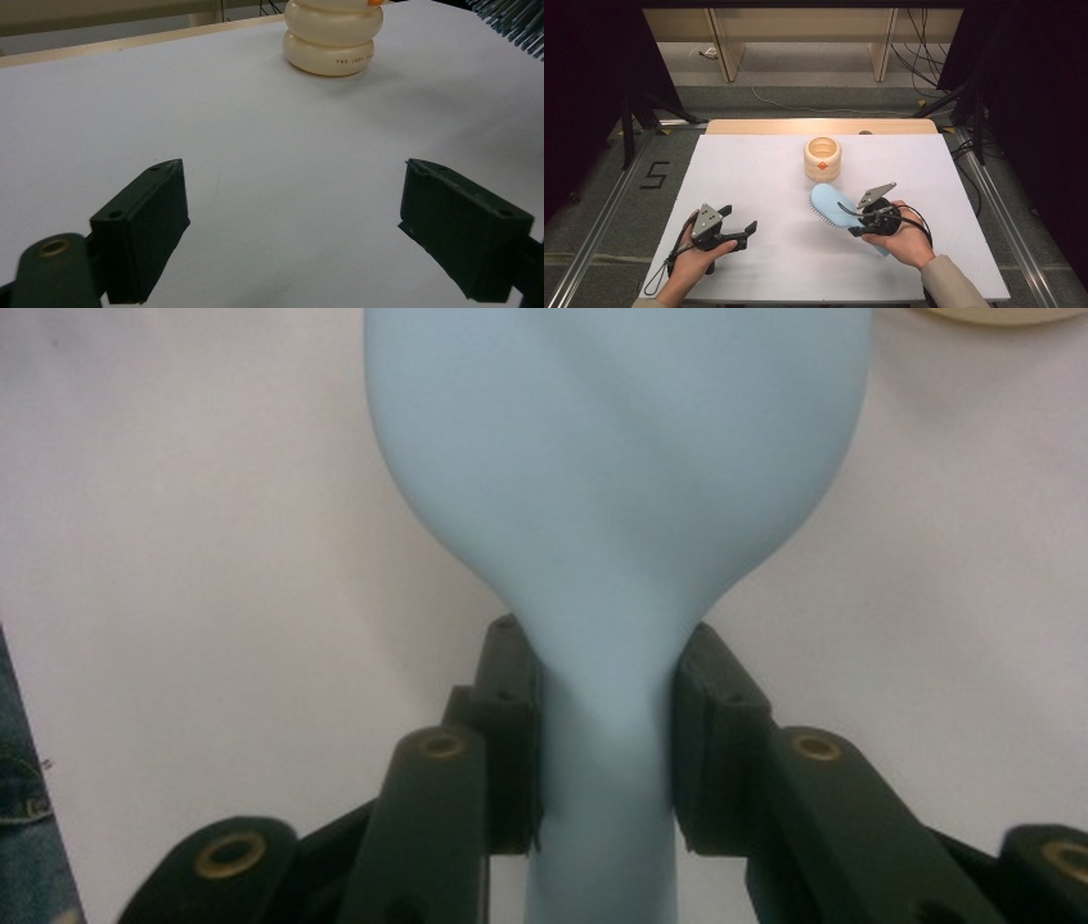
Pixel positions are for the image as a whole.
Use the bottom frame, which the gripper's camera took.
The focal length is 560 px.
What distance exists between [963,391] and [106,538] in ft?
0.95

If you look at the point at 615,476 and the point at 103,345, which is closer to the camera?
the point at 615,476

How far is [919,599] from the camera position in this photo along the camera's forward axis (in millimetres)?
164

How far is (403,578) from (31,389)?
16.6cm

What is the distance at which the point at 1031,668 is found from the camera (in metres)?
0.16

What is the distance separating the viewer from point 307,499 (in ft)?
0.61

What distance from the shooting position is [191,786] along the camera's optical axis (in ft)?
0.53

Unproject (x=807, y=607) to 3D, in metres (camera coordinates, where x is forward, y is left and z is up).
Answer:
(0.166, -0.079, 0.003)

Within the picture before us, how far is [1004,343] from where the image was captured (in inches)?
7.42

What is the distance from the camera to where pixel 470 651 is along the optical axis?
0.551ft

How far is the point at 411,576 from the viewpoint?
0.18m

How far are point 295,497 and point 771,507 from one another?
6.27 inches

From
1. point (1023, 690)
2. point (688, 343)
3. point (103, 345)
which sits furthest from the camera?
point (103, 345)

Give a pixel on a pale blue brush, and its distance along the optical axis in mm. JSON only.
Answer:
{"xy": [617, 476], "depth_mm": 76}

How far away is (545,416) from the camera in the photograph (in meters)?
0.07

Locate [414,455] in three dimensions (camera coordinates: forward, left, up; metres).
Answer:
(0.078, 0.018, 0.022)

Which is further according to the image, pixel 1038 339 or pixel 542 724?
pixel 1038 339

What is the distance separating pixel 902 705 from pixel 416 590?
5.72 inches
